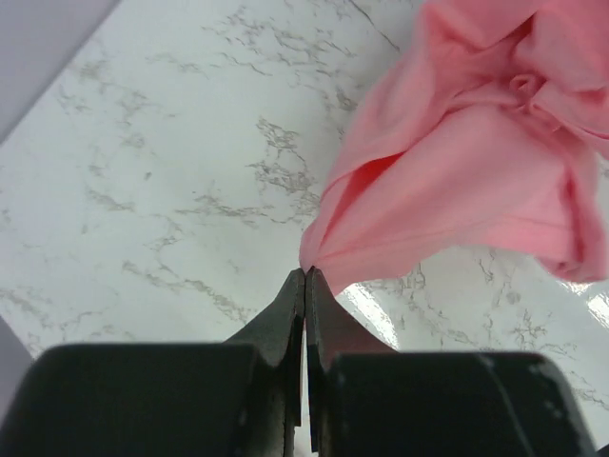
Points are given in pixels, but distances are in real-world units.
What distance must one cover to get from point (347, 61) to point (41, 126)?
387 mm

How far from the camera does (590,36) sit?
241mm

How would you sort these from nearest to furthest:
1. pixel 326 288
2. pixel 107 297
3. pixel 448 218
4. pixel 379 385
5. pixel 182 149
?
pixel 379 385, pixel 326 288, pixel 448 218, pixel 182 149, pixel 107 297

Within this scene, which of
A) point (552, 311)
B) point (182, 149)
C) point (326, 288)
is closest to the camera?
point (326, 288)

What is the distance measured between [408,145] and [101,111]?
15.03 inches

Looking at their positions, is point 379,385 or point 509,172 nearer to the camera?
point 379,385

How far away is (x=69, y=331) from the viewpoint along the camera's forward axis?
47.6 centimetres

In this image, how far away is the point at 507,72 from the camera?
0.29 m

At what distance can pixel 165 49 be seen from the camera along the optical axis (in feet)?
1.39

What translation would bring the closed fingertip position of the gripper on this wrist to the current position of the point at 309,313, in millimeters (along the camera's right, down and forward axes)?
(2, 4, -48)

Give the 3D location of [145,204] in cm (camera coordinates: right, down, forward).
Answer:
(-19.6, -3.1, 44.2)

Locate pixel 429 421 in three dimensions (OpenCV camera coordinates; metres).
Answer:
(0.010, 0.015, 0.030)

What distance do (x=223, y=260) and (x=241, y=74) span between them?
20.8 centimetres

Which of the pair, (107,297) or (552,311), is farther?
(107,297)

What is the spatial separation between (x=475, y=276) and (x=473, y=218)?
0.518 ft

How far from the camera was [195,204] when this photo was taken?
0.43 m

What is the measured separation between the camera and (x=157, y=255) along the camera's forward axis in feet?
1.46

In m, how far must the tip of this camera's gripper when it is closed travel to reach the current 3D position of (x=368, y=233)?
0.09

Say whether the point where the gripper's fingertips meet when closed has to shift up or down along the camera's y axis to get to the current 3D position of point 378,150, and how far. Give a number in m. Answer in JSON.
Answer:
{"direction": "up", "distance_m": 0.071}

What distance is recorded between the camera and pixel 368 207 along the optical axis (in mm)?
231

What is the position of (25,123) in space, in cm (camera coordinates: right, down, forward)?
(-36.1, -13.5, 46.7)

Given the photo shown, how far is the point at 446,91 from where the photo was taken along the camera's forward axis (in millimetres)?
272

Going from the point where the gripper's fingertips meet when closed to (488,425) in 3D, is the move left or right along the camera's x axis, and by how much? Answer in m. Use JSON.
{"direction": "right", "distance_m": 0.016}

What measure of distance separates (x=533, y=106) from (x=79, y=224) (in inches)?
19.43

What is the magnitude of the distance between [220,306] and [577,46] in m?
0.40

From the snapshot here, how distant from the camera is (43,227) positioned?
18.59 inches

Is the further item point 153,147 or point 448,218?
point 153,147
